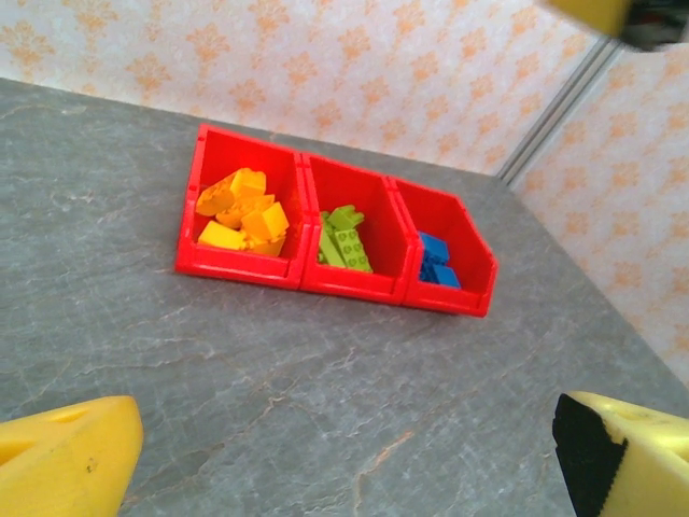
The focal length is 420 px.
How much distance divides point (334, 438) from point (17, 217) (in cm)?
35.1

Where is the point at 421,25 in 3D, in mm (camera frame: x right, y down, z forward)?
(133, -378, 678)

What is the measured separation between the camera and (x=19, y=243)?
368mm

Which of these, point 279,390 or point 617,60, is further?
point 617,60

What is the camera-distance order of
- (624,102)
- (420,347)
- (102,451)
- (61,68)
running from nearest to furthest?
1. (102,451)
2. (420,347)
3. (61,68)
4. (624,102)

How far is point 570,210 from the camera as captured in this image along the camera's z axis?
87.6cm

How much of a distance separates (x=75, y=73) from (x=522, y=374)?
697 mm

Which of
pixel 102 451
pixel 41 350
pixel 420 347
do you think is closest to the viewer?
pixel 102 451

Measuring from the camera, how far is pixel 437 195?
58.3cm

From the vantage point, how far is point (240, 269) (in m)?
0.406

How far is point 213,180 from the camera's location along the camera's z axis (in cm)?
51.5

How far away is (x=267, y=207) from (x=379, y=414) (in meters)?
0.249

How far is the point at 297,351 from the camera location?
15.98 inches

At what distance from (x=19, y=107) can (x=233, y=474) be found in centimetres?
48.7

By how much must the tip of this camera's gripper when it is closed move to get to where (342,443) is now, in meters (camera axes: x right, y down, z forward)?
(0.002, 0.121, 0.264)

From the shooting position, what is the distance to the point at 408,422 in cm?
39.9

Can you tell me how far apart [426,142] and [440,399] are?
0.574 meters

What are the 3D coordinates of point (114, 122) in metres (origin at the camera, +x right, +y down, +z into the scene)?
(-0.290, -0.178, 0.543)

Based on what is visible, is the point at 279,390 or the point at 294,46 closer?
the point at 279,390

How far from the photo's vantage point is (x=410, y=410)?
409 mm

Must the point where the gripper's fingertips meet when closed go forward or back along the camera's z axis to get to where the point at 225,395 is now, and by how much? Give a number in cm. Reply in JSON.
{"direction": "forward", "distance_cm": 25.3}

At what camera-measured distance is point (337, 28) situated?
63.8 centimetres

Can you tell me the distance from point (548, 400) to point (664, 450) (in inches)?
19.53

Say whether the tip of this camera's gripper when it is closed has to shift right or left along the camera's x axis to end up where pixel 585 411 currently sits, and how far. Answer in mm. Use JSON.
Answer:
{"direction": "right", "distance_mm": 46}

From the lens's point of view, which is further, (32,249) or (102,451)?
(32,249)

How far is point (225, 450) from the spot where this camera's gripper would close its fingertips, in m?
0.263

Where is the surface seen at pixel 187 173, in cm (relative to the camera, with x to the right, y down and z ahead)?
(-19.0, -10.7, 52.9)
